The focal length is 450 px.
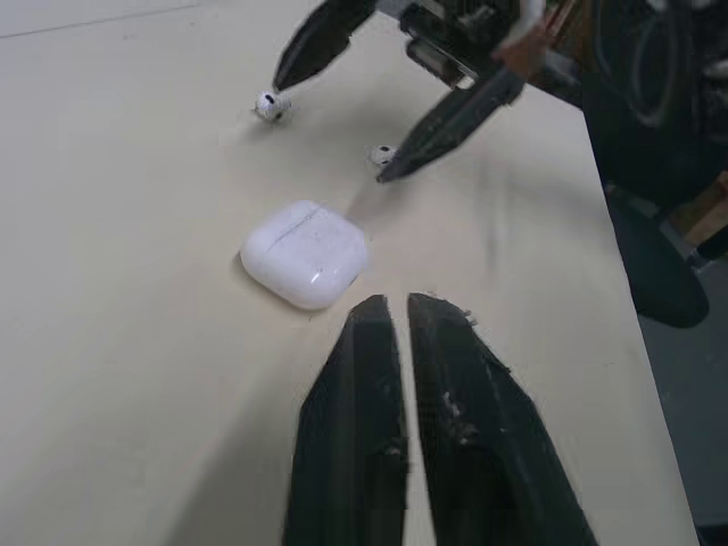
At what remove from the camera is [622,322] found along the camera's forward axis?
0.842 ft

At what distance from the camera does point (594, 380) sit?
0.214 metres

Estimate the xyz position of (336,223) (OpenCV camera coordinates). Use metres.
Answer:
(-0.013, -0.023, 0.194)

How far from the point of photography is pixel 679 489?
0.606 feet

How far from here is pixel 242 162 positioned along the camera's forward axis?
0.233m

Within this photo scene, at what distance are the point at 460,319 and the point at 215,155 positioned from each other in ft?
0.612

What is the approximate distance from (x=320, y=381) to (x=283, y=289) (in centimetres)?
10.2

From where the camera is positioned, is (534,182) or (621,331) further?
(534,182)

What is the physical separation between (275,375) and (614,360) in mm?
175

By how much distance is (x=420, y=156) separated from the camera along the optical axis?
193mm

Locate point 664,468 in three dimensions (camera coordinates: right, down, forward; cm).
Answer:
(12.7, 8.1, 19.0)

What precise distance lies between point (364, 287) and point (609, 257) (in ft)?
0.657

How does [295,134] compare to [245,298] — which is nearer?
[245,298]

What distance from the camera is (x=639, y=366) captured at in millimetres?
233

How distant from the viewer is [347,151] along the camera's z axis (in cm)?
27.6

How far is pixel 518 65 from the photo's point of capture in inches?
8.22

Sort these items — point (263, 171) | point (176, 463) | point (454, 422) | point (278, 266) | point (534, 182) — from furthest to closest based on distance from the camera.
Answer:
point (534, 182), point (263, 171), point (278, 266), point (176, 463), point (454, 422)

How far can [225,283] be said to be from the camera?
174 mm

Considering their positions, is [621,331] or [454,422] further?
[621,331]

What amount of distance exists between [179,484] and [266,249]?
0.084m

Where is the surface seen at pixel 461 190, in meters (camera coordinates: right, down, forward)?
(0.063, -0.056, 0.297)

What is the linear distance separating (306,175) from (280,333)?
0.108 m

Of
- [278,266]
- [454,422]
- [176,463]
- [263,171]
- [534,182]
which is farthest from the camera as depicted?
[534,182]
